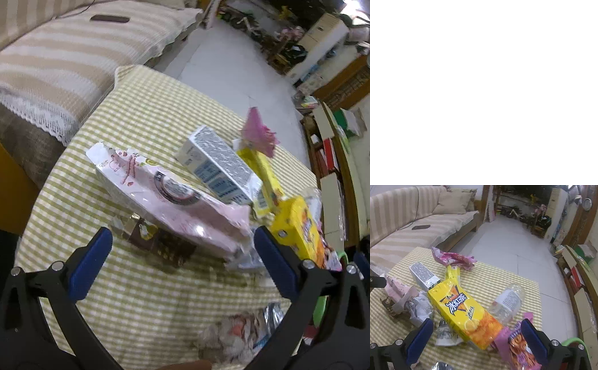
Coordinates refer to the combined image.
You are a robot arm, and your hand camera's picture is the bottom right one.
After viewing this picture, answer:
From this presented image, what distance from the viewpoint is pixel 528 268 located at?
4.144 ft

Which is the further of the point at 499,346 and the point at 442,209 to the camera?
the point at 442,209

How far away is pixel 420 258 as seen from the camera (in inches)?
14.16

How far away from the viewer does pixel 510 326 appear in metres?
0.24

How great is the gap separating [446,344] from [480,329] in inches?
2.63

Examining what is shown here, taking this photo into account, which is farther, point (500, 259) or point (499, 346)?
point (500, 259)

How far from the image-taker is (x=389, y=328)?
16.1 centimetres

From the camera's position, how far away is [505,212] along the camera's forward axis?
3.66 metres

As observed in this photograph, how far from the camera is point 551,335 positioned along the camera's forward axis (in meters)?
0.68

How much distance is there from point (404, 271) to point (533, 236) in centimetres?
288.4

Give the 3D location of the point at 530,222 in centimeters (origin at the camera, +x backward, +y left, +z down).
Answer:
(-297.0, -150.0, -180.9)

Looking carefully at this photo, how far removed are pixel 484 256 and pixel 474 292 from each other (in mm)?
1012

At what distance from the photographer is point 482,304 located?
0.27 metres

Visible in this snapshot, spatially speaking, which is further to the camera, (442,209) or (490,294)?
(442,209)

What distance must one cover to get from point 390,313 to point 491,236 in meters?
1.82

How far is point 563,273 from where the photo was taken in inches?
54.80

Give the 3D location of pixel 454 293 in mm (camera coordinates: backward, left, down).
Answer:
(-181, 50, 27)
